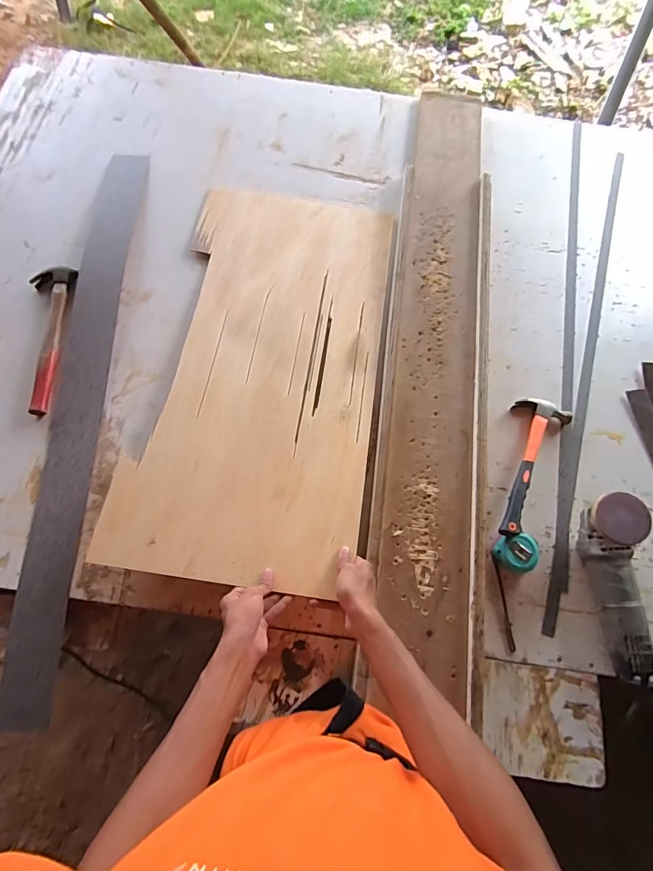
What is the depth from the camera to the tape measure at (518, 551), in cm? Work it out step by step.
Opposite edges: (491, 553), (539, 553)
Physical span across the line of sight: about 7.8 cm
Span in the image = 539 - 491 = 48 px
Focal length: about 420 px
Depth = focal length * physical span / span in the image = 420 * 7.8 / 48 = 68.2 cm
